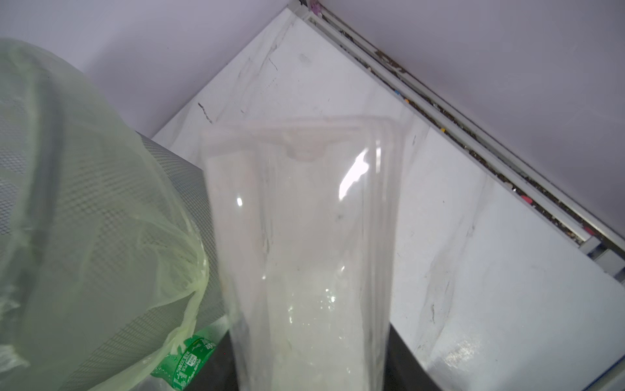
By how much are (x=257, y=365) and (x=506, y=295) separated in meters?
0.329

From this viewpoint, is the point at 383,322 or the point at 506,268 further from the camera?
the point at 506,268

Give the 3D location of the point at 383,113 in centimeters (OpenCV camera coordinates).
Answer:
(12.4, -12.0, 36.4)

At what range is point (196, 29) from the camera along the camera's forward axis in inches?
17.00

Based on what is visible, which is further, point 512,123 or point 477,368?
point 512,123

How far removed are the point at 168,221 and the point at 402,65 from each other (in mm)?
459

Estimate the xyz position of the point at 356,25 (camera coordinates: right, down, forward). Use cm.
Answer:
(10.0, -32.3, 45.9)

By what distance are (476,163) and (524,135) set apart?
7.8 centimetres

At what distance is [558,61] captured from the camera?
22.7cm

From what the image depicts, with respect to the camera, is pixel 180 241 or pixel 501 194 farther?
pixel 501 194

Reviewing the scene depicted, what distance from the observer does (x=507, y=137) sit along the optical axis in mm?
336

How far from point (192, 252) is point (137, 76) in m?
0.422

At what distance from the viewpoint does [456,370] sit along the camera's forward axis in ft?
0.865

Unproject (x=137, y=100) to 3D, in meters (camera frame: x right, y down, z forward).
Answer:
(-0.356, -0.175, 0.455)

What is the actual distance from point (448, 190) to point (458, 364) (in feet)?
0.665

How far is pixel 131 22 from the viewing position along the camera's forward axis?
368 mm

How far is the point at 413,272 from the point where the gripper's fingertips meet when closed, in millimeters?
255

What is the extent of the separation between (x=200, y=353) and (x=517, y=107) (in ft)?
1.751

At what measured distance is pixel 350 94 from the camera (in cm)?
38.9

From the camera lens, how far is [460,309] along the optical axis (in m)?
0.277

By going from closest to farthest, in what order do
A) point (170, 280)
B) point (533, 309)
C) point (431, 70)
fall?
point (170, 280)
point (533, 309)
point (431, 70)

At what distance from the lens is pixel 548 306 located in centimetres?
25.5

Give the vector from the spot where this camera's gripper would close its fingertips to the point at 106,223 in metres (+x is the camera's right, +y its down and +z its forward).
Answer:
(-0.116, -0.033, 0.029)

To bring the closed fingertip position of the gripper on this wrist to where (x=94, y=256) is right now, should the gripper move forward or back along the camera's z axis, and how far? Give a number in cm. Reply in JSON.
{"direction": "forward", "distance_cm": 2.1}

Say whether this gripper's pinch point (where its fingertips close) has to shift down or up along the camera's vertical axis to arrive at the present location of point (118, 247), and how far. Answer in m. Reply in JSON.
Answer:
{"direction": "up", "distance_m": 0.019}

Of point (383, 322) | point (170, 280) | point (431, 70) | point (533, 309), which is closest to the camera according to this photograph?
point (383, 322)

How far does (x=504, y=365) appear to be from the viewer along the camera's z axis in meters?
0.254
